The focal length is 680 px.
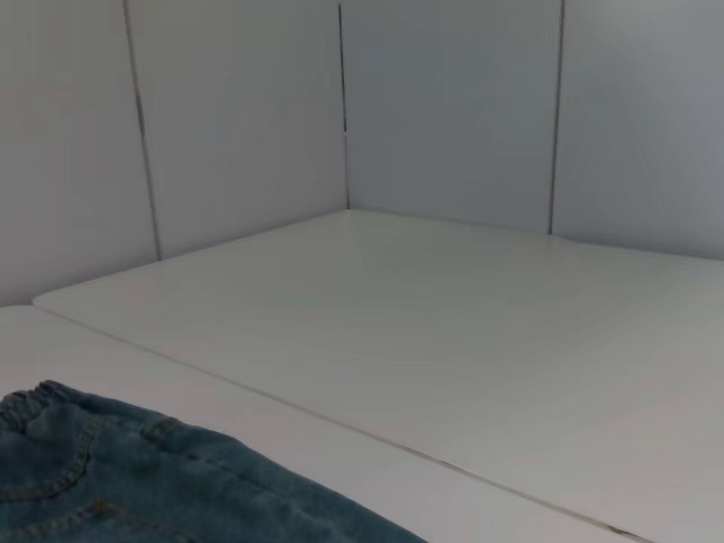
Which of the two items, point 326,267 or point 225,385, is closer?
point 225,385

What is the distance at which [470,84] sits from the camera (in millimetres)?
1006

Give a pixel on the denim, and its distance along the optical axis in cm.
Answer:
[137, 476], 43.0 cm

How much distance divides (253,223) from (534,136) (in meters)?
0.438

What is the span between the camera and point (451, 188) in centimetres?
107.0

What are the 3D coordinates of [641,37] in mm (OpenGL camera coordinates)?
(334, 288, -846)

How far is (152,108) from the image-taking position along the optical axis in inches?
35.74

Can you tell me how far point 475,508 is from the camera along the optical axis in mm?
403

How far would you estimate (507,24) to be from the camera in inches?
37.33

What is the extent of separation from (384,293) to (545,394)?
11.23 inches

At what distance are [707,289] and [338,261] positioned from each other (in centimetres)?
44.2

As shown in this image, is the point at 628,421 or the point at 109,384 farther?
the point at 109,384

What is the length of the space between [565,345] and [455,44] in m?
0.554

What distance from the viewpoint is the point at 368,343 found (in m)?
0.648

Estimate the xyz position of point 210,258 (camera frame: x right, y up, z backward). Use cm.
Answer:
(-22.0, 2.1, -95.5)

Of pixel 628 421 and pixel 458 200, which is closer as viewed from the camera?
pixel 628 421

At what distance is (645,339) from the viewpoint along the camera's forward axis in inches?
24.93

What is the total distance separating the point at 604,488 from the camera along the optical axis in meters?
0.418
